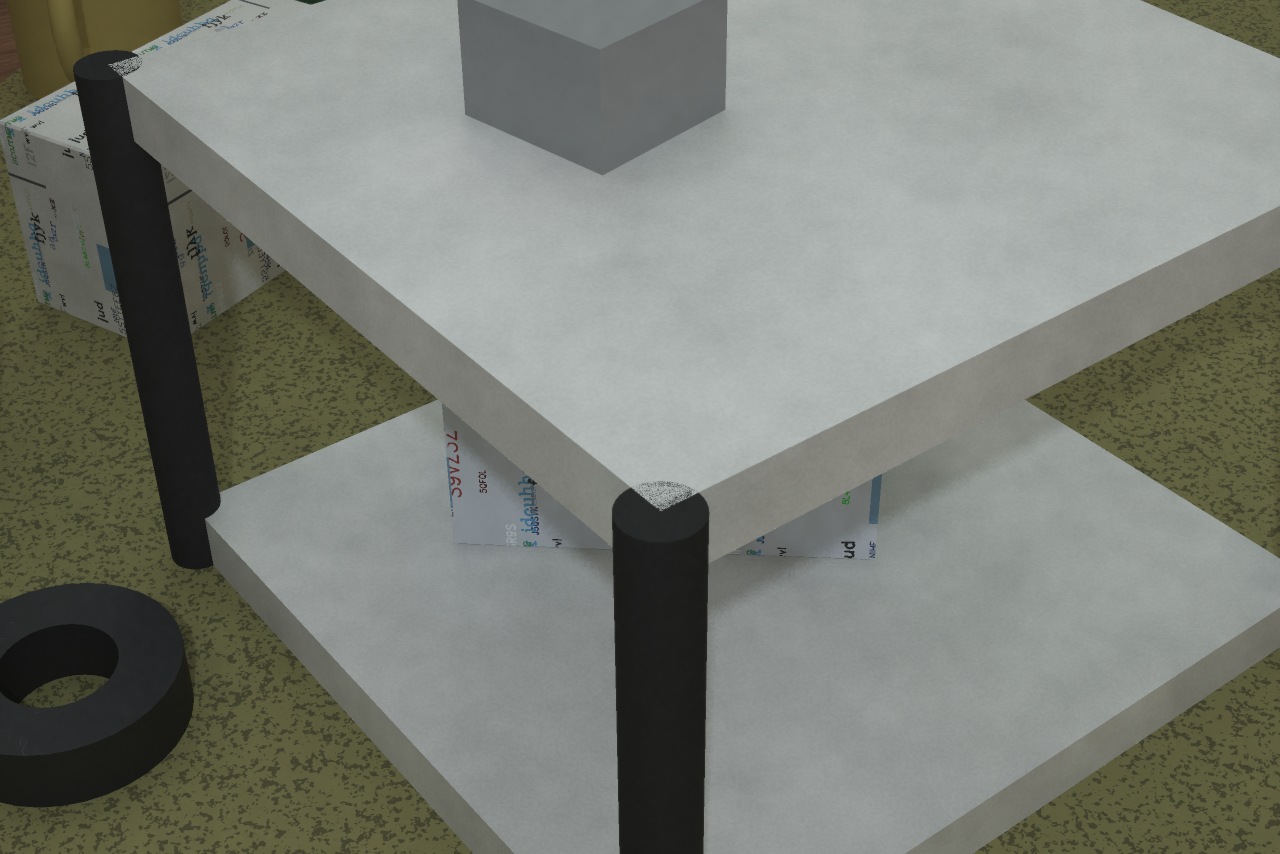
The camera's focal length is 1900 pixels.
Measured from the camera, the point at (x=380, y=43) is 486 millimetres away.
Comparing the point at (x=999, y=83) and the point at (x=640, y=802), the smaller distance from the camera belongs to the point at (x=640, y=802).
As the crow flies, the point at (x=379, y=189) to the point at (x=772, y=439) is 125 millimetres.
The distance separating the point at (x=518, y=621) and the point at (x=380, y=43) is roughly 158 millimetres.
